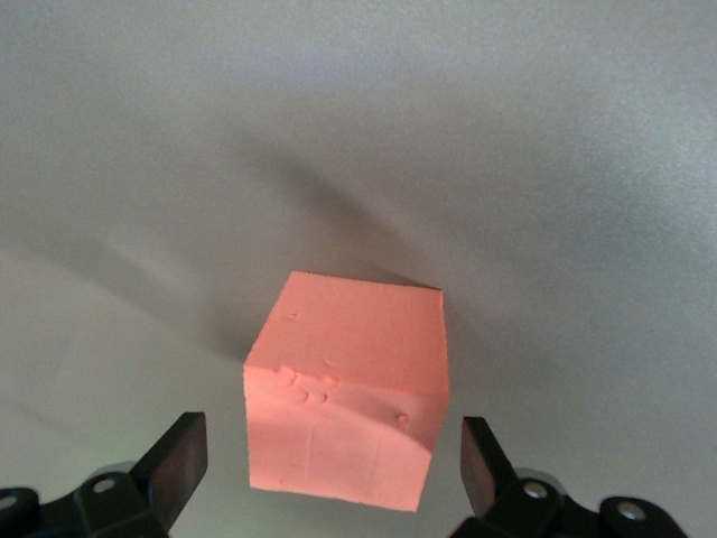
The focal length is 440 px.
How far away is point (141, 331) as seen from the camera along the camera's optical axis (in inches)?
8.14

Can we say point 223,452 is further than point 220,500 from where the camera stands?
No

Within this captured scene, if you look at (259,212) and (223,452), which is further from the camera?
(223,452)

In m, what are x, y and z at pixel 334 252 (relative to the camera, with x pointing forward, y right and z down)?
(0.175, -0.011, -0.008)

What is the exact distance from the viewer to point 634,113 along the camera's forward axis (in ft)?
0.45

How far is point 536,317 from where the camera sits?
178 mm

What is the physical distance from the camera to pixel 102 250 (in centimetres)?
18.6

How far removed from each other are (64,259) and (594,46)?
0.22 metres

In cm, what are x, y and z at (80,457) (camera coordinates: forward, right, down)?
(26.2, -17.2, 11.2)

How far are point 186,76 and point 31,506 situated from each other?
0.428 ft

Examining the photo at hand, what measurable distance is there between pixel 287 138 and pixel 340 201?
2.9 cm

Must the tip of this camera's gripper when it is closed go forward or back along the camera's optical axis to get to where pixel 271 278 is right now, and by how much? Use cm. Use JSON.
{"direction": "forward", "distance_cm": 2.0}

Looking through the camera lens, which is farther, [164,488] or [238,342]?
[238,342]

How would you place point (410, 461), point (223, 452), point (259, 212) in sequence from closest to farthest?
point (410, 461) < point (259, 212) < point (223, 452)

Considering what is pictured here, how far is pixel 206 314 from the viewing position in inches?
7.77

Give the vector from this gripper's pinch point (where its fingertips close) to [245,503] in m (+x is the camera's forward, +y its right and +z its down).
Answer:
(0.102, -0.061, 0.080)

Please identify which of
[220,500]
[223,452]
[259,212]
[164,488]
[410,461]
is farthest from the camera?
[220,500]

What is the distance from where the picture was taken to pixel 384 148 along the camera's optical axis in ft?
0.50

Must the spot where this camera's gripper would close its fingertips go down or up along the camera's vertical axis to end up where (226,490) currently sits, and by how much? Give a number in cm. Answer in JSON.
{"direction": "down", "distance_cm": 6.9}

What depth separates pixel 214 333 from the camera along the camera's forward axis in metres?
0.20

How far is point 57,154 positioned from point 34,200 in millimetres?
26

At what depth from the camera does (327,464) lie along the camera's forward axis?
0.487 ft

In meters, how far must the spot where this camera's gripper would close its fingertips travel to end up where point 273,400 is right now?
0.04

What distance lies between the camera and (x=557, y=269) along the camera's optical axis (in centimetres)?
16.7

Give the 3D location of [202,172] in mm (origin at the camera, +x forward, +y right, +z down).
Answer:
(164, -60, -39)

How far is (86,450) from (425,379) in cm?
23.4

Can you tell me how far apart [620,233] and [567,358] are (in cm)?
5.9
